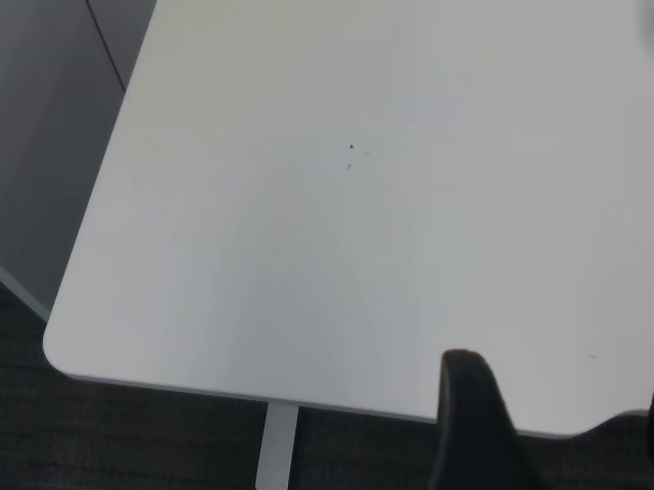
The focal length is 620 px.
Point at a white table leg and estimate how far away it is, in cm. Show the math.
Location: (276, 456)
Opposite edges: (262, 445), (292, 449)
Span in pixels = √((292 - 262)² + (449 - 445)²) = 30 px
Real span ≈ 6.6 cm
Distance from the camera = focal length · real span / span in pixels = 620 · 6.6 / 30 = 136.4 cm
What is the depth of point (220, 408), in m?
1.41
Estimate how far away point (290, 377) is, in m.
0.48
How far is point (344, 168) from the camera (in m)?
0.56
